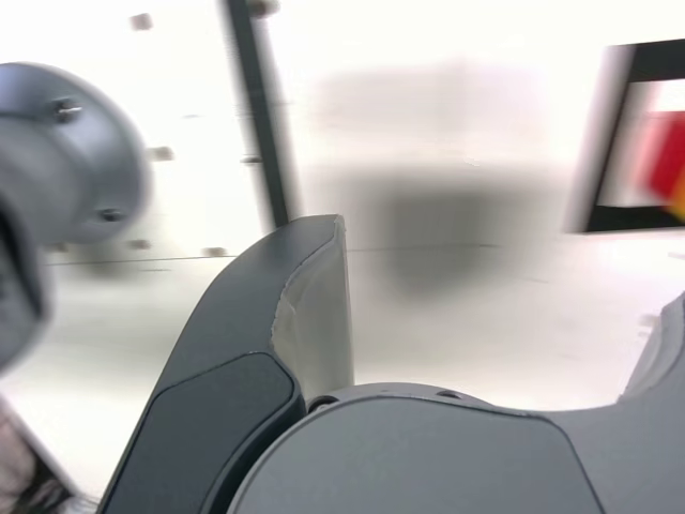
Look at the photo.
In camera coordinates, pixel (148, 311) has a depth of 12.2 inches.
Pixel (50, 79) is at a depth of 8.3 inches.
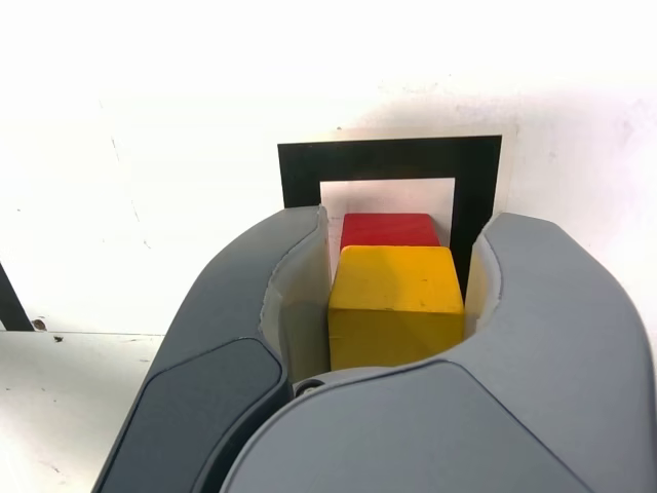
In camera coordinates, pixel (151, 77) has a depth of 6.8 inches.
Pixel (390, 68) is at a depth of 6.4 inches.
